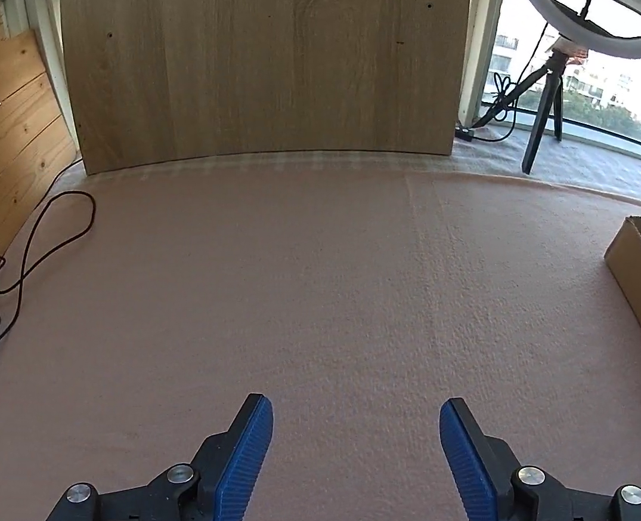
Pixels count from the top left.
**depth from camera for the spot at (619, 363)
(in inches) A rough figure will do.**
10 inches

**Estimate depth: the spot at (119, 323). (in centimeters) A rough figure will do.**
30 centimeters

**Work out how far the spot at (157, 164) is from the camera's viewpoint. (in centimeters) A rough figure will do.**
49 centimeters

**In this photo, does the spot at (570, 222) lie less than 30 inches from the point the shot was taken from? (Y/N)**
Y

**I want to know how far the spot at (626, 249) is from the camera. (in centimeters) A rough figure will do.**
29 centimeters

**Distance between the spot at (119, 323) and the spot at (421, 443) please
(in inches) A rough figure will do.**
11 inches

